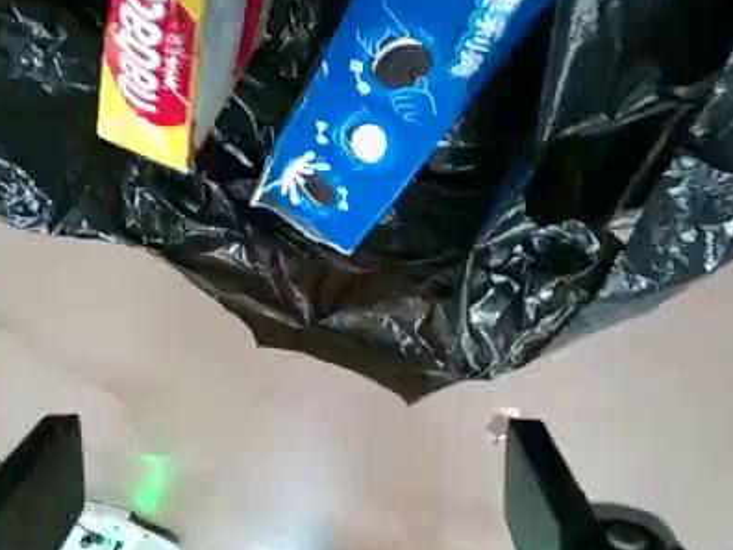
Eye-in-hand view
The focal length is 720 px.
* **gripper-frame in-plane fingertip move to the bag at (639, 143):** 9.8 centimetres right, 5.8 centimetres up
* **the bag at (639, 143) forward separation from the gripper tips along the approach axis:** 6.9 centimetres
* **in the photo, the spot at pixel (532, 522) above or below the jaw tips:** below
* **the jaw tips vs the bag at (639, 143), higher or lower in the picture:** lower
